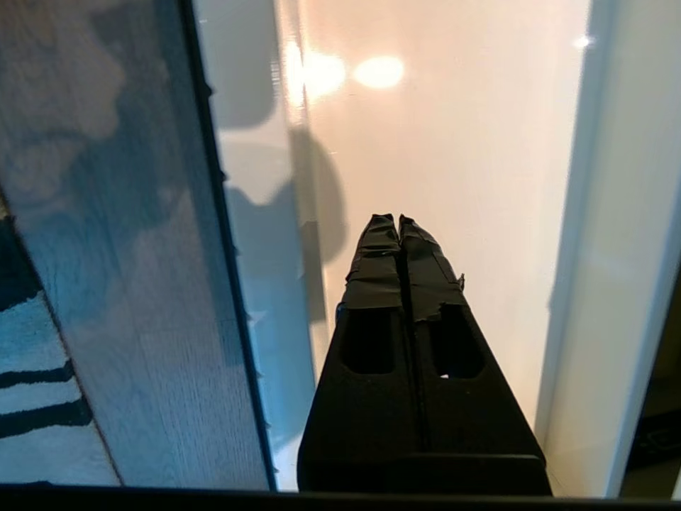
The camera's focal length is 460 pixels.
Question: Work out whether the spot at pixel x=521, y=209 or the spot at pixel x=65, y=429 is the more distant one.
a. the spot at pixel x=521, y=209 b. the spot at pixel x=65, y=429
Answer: b. the spot at pixel x=65, y=429

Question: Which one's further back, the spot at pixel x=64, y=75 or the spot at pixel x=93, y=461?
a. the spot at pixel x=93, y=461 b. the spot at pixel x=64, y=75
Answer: a. the spot at pixel x=93, y=461

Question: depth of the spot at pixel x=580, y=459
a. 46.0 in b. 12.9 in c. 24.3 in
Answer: b. 12.9 in

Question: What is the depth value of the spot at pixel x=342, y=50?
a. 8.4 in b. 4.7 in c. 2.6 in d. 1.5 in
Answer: a. 8.4 in

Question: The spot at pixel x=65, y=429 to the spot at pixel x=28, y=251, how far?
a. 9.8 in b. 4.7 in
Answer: a. 9.8 in

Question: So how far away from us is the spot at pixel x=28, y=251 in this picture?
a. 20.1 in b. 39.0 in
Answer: a. 20.1 in

